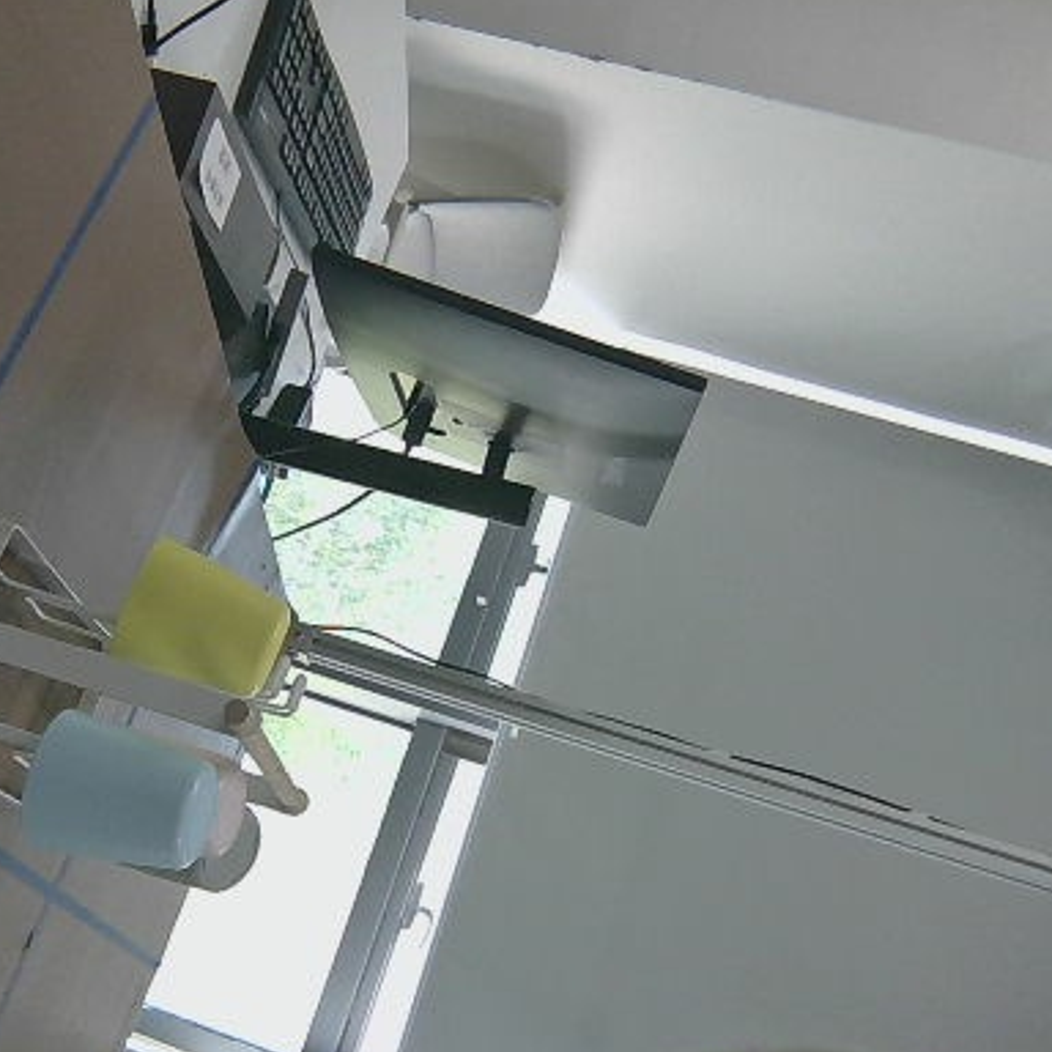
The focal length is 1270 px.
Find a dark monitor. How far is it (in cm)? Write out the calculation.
Pixel: (565, 415)
Endpoints: (336, 339), (675, 456)
Apparent size = sqrt((675 - 336)**2 + (456 - 339)**2) = 359 px
True size ~ 31.2 cm
Depth = focal length * true size / apparent size = 1270 * 31.2 / 359 = 110.4 cm
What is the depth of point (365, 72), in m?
1.404
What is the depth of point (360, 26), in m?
1.335
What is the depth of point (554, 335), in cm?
95.2
